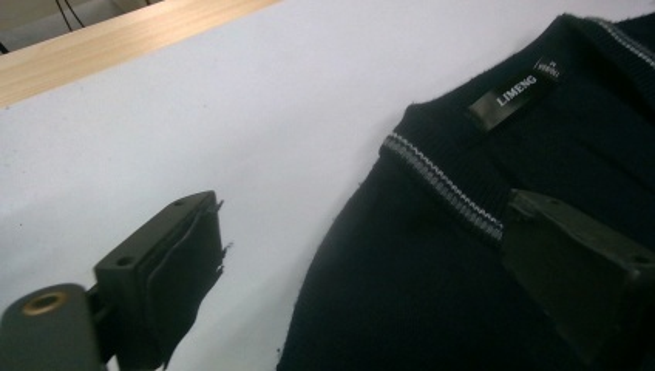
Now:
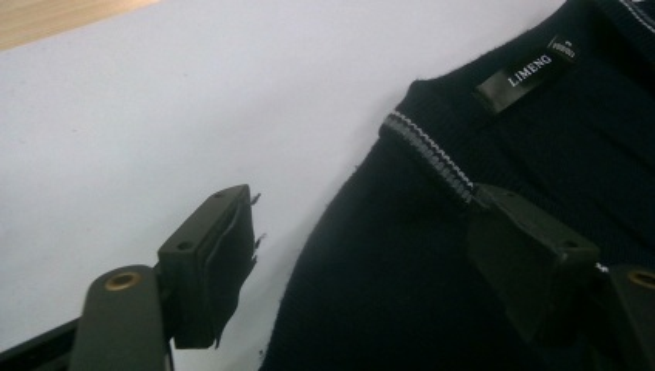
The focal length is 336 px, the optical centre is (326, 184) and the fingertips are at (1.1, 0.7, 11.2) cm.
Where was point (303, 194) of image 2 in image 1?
[311, 209]
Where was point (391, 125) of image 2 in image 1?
[390, 146]
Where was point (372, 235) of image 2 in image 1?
[374, 245]
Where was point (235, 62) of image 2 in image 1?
[248, 93]
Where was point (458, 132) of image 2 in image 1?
[450, 149]
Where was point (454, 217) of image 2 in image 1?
[449, 226]
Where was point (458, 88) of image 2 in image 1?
[450, 110]
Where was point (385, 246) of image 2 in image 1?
[386, 254]
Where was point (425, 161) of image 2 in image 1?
[421, 177]
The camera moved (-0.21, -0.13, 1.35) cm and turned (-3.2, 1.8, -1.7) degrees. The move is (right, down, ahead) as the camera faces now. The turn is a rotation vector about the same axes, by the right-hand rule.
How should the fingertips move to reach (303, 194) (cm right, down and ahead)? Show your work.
Same point in image 1: (311, 209)
Lens distortion: small
With the camera's turn undone = (311, 209) rotated by (3.2, -1.8, 1.7) degrees = (300, 190)
Disparity in y = 190 - 194 = -4 px, too small to triangulate
Estimated depth ≈ 13.5 cm
Right of the camera = (x - centre x) · depth / focal length = (303 - 326) · 13.5 / 336 = -0.9 cm
Down from the camera = (y - centre y) · depth / focal length = (194 - 184) · 13.5 / 336 = 0.4 cm
From the fingertips = (right, down, depth) - fingertips = (-0.9, 0.4, 13.5) - (1.1, 0.7, 11.2) = (-2.0, -0.3, 2.3) cm
Between the fingers? no
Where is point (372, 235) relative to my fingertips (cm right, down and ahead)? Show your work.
Same point in image 1: (374, 245)
Lens distortion: small
With the camera's turn undone = (374, 245) rotated by (3.2, -1.8, 1.7) degrees = (361, 227)
Disparity in x = 361 - 372 = -11 px
Pixels from centre = 361 - 326 = 35 px
Depth = (focal length · move right - pixels from centre · move ahead) / disparity = (336 · (-0.21) - 35 · 1.35) / (-11) = (-70.56 - 47.25) / (-11) = -117.81 / (-11) = 10.7 cm
Right of the camera = (x - centre x) · depth / focal length = (372 - 326) · 10.7 / 336 = 1.5 cm
Down from the camera = (y - centre y) · depth / focal length = (235 - 184) · 10.7 / 336 = 1.6 cm
From the fingertips = (right, down, depth) - fingertips = (1.5, 1.6, 10.7) - (1.1, 0.7, 11.2) = (0.4, 0.9, -0.5) cm
Between the fingers? yes
